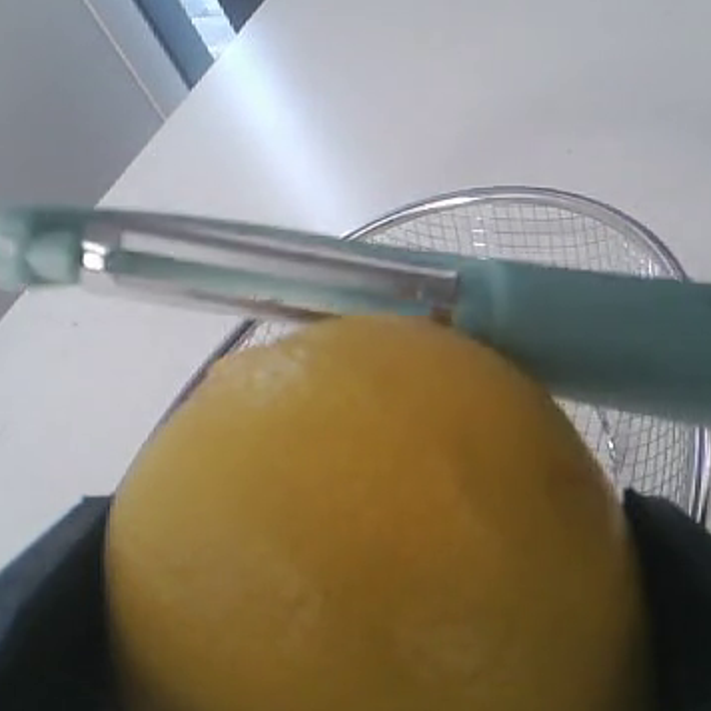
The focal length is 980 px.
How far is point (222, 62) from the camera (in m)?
0.808
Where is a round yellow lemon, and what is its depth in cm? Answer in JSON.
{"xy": [372, 562], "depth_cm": 8.8}
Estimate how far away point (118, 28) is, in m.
1.132
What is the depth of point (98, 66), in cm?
112.4
